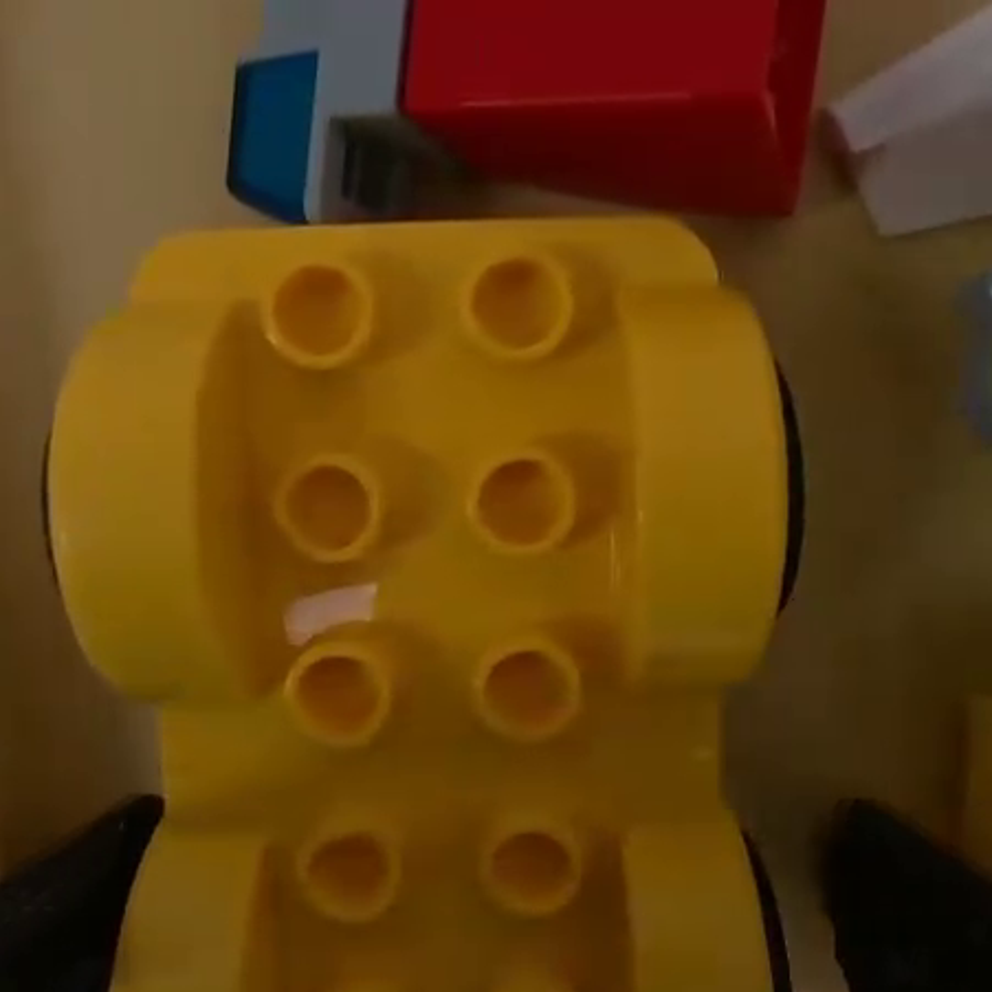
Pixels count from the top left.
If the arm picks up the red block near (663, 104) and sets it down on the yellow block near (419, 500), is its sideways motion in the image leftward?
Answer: Yes.
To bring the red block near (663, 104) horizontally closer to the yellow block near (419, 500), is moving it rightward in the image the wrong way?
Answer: Yes.
